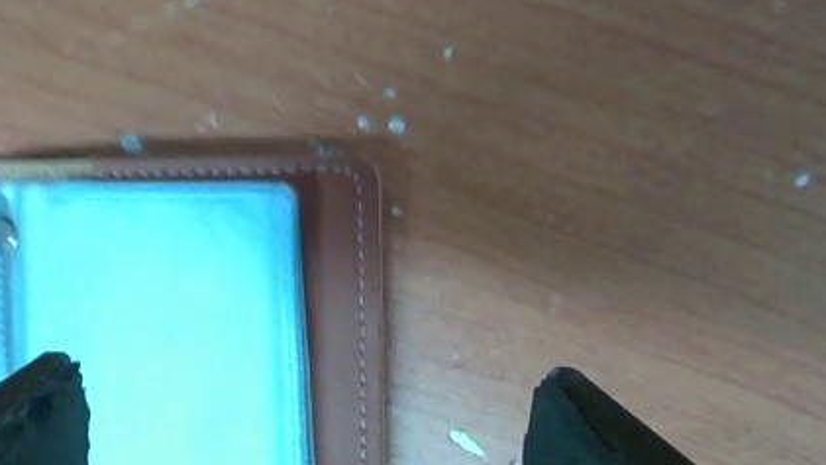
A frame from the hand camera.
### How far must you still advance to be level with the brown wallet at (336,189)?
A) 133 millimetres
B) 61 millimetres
B

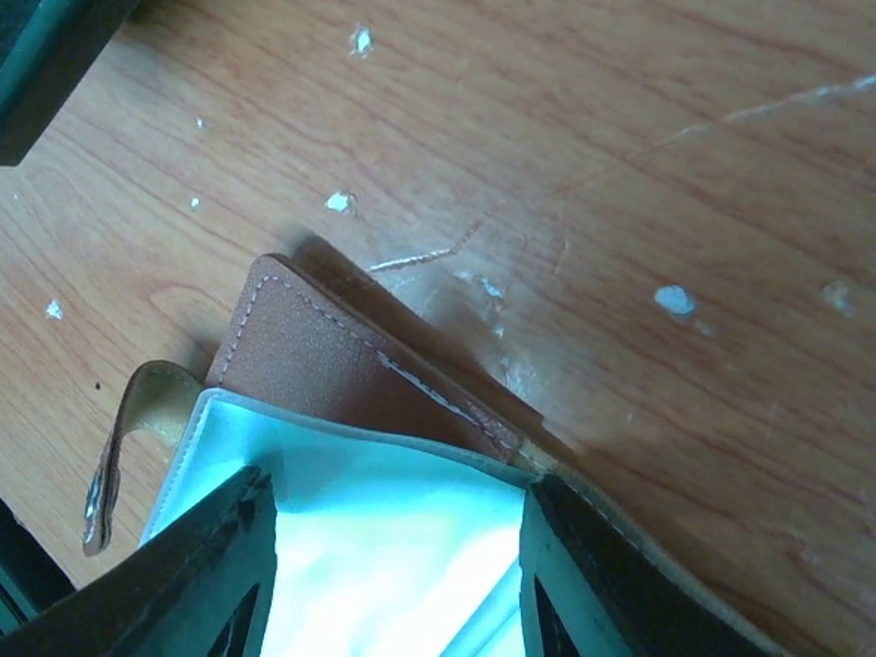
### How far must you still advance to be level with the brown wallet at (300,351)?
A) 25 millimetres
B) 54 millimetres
A

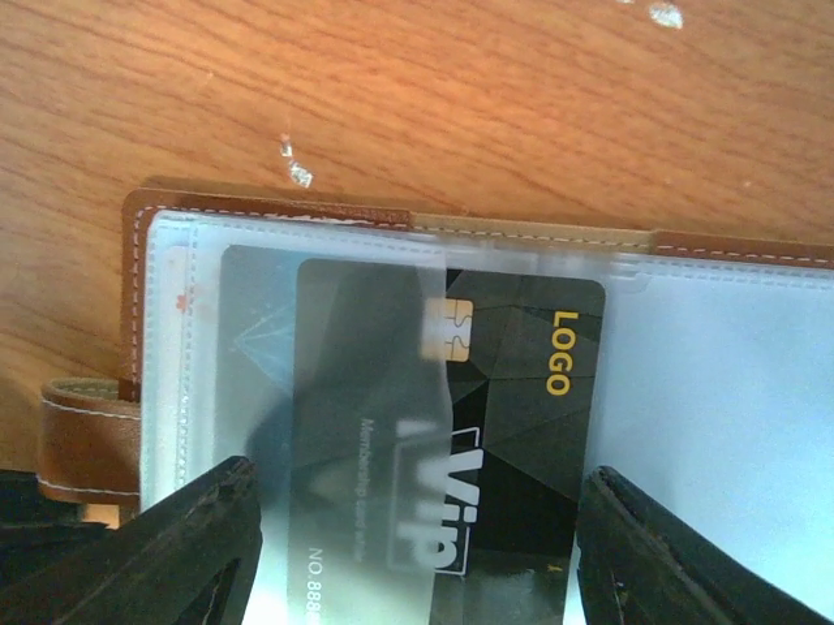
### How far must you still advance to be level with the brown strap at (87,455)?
5 millimetres

